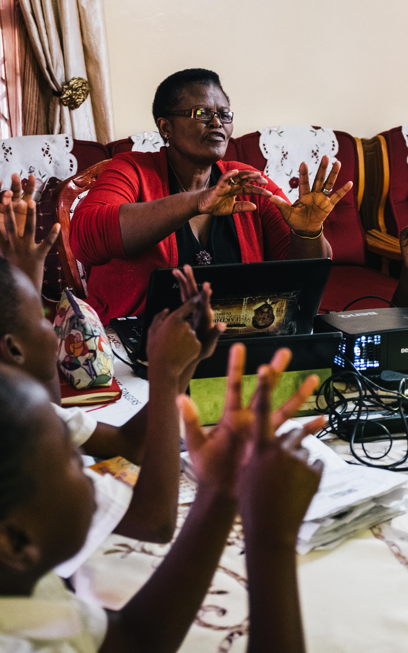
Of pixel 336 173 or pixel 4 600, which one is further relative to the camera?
pixel 336 173

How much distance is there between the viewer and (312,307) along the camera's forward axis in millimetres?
994

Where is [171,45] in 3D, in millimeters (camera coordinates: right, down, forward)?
(-176, -1502, 2686)

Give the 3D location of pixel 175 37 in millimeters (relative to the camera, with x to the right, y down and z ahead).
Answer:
(-151, -1542, 2684)

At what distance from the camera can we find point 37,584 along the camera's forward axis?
41 centimetres

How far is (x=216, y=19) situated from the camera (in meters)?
2.71

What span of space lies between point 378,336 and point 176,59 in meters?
2.30

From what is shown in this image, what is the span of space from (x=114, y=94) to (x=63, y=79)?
0.94 ft

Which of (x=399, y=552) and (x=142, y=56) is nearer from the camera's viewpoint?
(x=399, y=552)

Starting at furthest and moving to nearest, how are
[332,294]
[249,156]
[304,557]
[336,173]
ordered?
[249,156]
[332,294]
[336,173]
[304,557]

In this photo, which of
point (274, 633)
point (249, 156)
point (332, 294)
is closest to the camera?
point (274, 633)

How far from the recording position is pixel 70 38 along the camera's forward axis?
8.12 feet

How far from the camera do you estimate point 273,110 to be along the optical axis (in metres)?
2.90

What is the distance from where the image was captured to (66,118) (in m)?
2.58

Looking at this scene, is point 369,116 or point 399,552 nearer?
point 399,552

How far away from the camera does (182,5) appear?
8.71 feet

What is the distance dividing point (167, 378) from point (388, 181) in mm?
2510

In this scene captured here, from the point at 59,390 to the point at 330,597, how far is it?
570 millimetres

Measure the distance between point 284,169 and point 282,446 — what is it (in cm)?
245

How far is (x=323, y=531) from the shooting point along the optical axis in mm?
596

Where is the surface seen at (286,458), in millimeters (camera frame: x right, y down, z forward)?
(61, 97, 371)

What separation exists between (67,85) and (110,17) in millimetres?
437

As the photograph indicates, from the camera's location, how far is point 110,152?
2.42m
